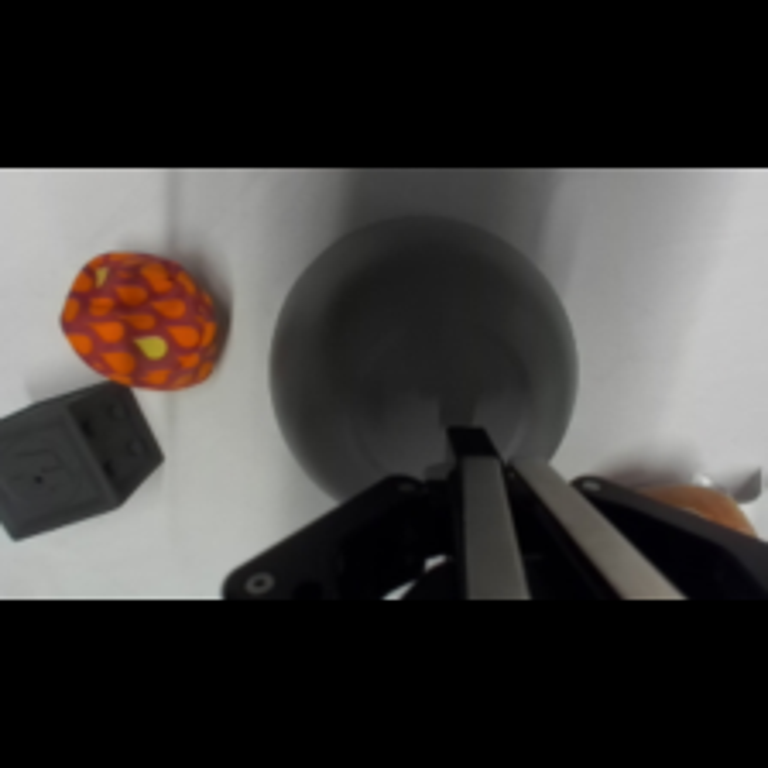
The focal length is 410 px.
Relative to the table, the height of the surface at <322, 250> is 0.0 cm.
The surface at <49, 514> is 5.0 cm above the table.
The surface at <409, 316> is 5.7 cm above the table.
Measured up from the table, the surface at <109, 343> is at 4.7 cm.
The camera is 24.0 cm above the table.
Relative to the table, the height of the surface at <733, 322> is 0.0 cm.
